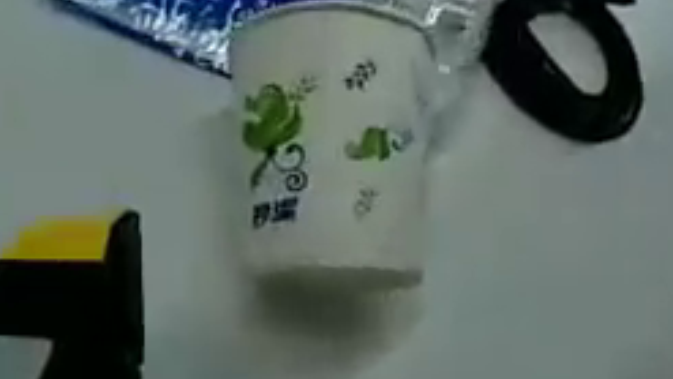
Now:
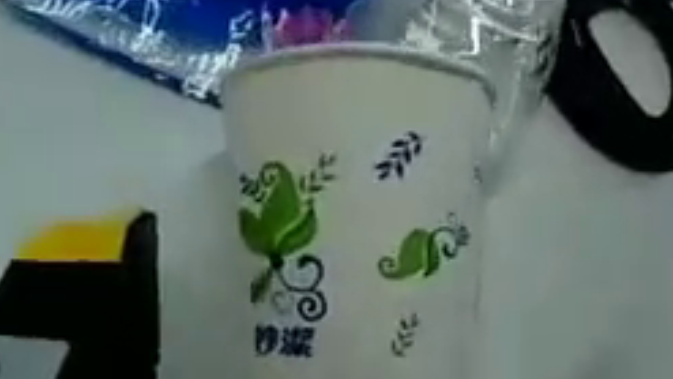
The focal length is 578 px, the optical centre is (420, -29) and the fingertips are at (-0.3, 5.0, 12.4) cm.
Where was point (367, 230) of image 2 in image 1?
[337, 125]
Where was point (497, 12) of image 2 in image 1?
out of view
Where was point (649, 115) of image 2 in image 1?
[587, 95]
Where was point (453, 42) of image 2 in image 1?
[407, 19]
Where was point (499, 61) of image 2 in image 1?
[447, 38]
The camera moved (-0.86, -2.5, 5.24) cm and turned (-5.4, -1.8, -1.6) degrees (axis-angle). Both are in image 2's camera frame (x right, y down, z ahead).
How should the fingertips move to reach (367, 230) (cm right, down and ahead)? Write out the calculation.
In image 1: (337, 125)
Lens distortion: noticeable, but triangulation still works here
Without the rotation = (337, 125) rotated by (5.4, 1.8, 1.6) degrees = (354, 65)
Shift in y = 65 - 230 = -165 px
Pixels from centre = 65 - (-29) = 94 px
Depth = (focal length · move down - pixels from centre · move ahead) / shift = (578 · (-2.5) - 94 · 5.24) / (-165) = (-1445 - 492.56) / (-165) = -1937.56 / (-165) = 11.7 cm
Right of the camera ≈ -1.2 cm
Down from the camera ≈ 5.6 cm
Offset = (right, down, depth) - fingertips = (-1.2, 5.6, 11.7) - (-0.3, 5.0, 12.4) = (-0.9, 0.6, -0.7) cm
Between the fingers? yes
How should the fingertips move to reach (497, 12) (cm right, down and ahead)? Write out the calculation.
In image 1: out of view, so can't triangulate
Estimated depth ≈ 18.4 cm
Right of the camera = (x - centre x) · depth / focal length = (497 - 420) · 18.4 / 578 = 2.5 cm
Down from the camera = (y - centre y) · depth / focal length = (12 - (-29)) · 18.4 / 578 = 1.3 cm
Offset = (right, down, depth) - fingertips = (2.5, 1.3, 18.4) - (-0.3, 5.0, 12.4) = (2.8, -3.7, 6.0) cm
Between the fingers? no
